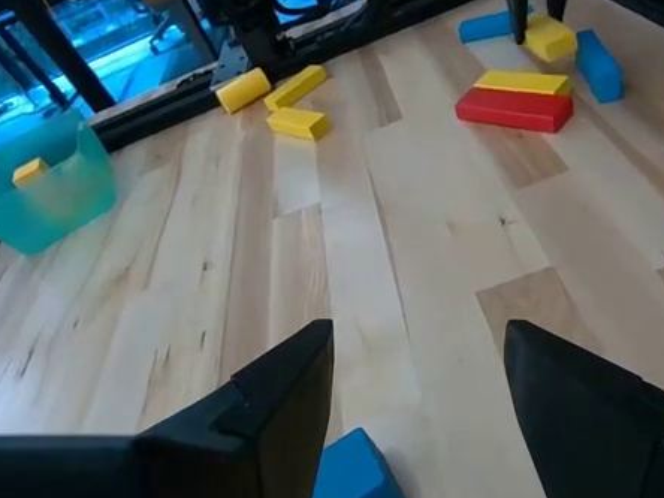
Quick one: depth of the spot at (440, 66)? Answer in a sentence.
That's 49.0 cm.

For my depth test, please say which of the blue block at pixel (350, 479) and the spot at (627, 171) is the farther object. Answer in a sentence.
The spot at (627, 171) is deeper.

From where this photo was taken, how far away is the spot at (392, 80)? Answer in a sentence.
The camera is 50.9 cm from the spot at (392, 80).

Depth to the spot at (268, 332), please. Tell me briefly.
Maybe 31.7 cm.

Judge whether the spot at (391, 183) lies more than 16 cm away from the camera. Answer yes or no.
yes

